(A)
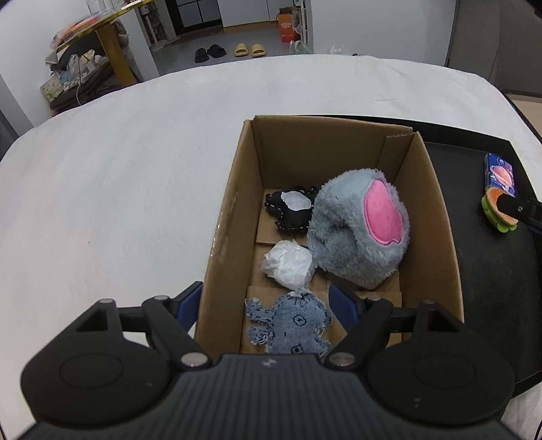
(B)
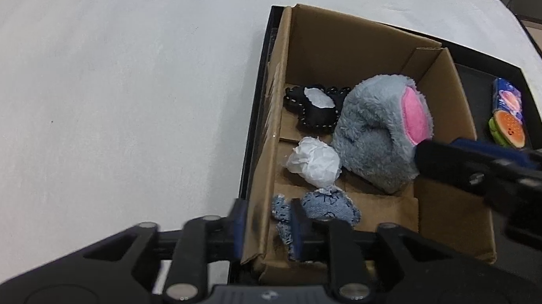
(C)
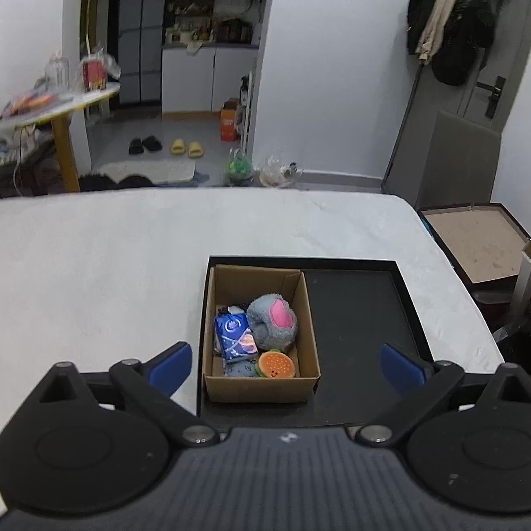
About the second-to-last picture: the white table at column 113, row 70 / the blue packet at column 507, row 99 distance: 0.475 meters
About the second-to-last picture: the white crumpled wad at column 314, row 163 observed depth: 0.201 meters
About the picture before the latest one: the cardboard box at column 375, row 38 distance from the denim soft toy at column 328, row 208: 0.138 meters
